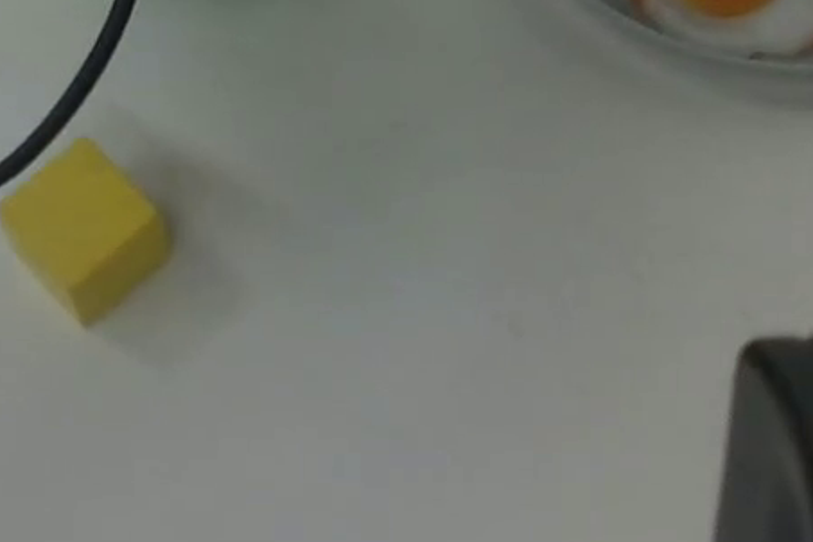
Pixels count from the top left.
Query: Planning a pinch grasp: is the yellow block near x=83, y=223 narrower than the 68 mm finger gap? Answer yes or no.
Result: Yes.
Query: Depth reading at the yellow block near x=83, y=223? Report lengths in millimeters.
Result: ~466 mm.
